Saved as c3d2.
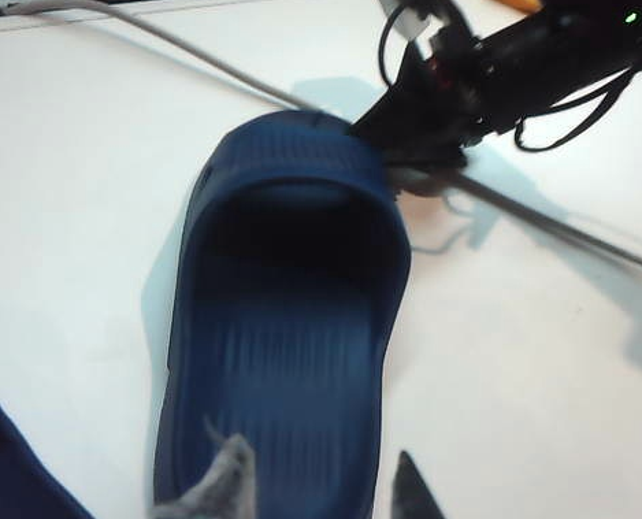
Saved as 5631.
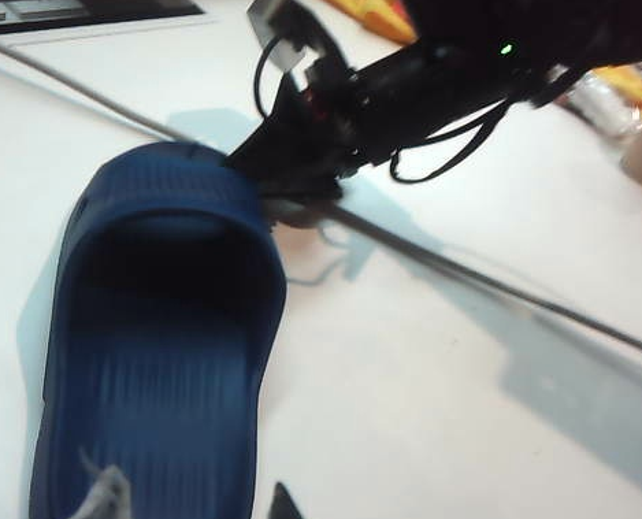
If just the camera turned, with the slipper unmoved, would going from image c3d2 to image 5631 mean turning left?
No

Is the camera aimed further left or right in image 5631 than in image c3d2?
Right

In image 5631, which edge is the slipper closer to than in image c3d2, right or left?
Left

